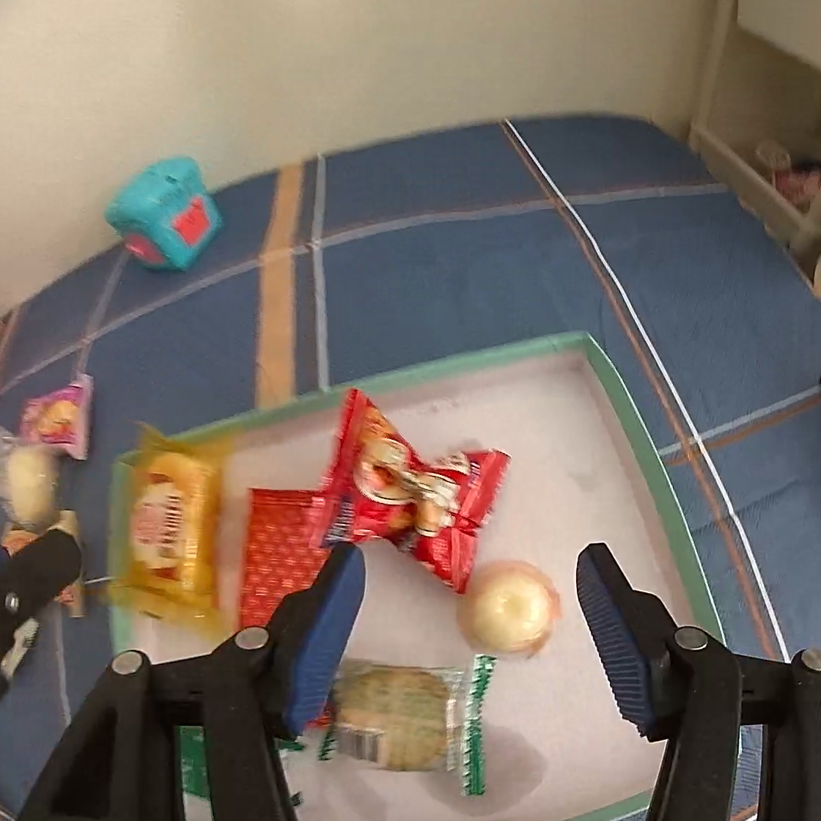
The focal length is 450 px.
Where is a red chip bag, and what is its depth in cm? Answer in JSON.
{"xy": [431, 509], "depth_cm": 18.0}
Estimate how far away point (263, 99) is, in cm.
31.8
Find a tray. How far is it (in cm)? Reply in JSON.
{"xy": [566, 767], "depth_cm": 16.4}
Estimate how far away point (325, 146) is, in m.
0.385
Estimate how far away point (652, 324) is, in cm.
27.0
